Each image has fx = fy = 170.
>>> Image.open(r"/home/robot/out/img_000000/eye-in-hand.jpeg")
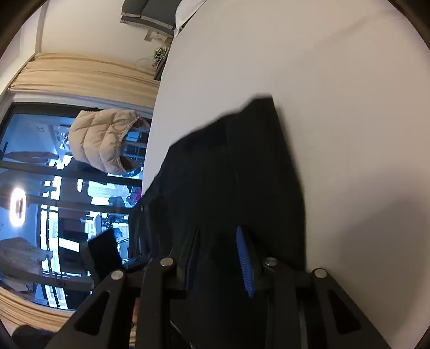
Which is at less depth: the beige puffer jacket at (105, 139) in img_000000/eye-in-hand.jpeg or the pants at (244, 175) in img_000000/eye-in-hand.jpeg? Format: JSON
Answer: {"estimate": "pants"}
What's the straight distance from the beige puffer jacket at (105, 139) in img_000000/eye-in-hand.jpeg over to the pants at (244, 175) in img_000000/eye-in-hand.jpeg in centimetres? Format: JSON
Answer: {"estimate_cm": 119.4}
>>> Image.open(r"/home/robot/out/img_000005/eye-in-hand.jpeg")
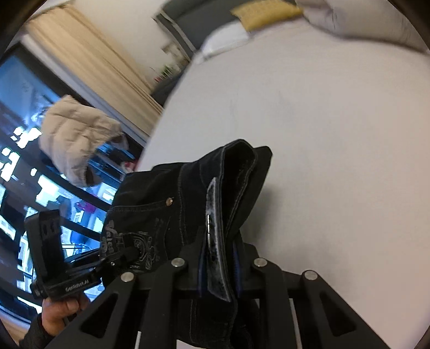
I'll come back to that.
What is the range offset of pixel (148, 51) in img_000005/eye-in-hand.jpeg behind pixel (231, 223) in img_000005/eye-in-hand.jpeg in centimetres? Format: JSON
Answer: {"estimate_cm": 120.4}
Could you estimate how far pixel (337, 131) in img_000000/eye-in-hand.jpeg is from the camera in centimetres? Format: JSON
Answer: {"estimate_cm": 7.9}
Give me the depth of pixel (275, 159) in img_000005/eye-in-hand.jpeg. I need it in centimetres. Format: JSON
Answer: {"estimate_cm": 23.2}
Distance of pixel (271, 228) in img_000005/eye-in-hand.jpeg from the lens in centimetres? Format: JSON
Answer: {"estimate_cm": 18.1}
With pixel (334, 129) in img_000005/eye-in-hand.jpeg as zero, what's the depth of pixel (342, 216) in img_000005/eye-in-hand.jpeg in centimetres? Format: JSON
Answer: {"estimate_cm": -5.9}
